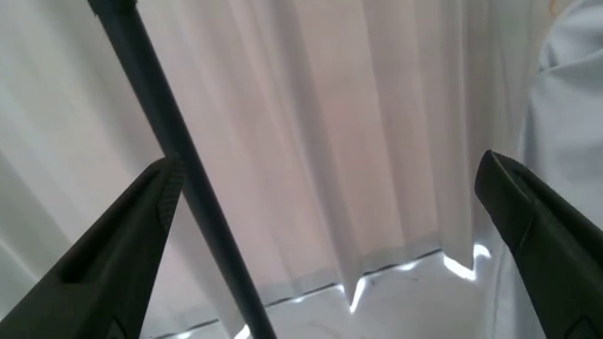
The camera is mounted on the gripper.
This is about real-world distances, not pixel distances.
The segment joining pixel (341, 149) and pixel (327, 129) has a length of 0.076 metres.
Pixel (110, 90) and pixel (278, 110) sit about 0.403 metres from each other.
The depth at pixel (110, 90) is 0.896 metres.
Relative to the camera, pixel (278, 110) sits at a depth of 0.988 metres.
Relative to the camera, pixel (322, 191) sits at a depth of 1.093 metres.
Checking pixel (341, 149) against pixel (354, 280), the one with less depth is pixel (341, 149).
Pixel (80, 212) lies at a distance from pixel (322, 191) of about 0.690 metres.
